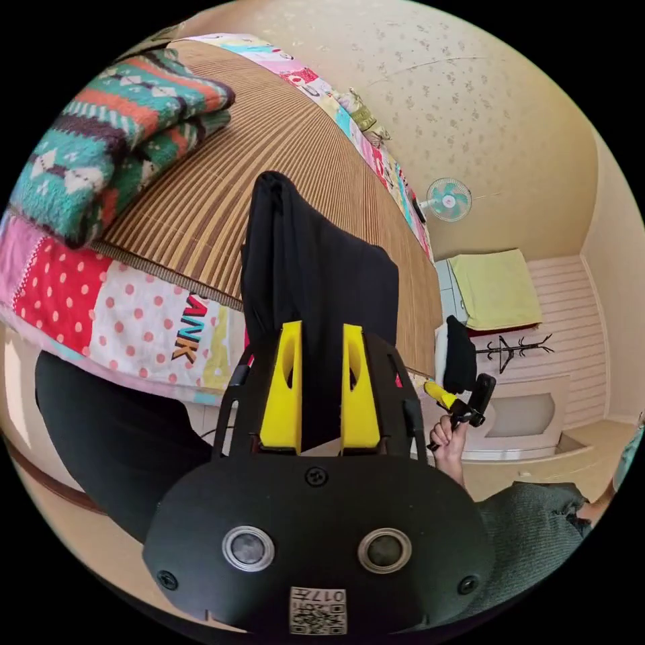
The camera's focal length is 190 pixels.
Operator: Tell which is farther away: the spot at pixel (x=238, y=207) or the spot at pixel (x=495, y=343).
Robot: The spot at pixel (x=495, y=343) is the farther one.
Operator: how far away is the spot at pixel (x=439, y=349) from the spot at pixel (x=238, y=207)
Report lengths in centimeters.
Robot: That's roughly 132.0 centimetres.
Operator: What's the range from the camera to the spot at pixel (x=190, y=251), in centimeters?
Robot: About 19.9 centimetres from the camera.
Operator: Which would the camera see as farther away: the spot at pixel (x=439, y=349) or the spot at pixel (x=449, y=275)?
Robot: The more distant is the spot at pixel (x=449, y=275).
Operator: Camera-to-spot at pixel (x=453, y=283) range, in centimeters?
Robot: Looks like 242.8 centimetres.
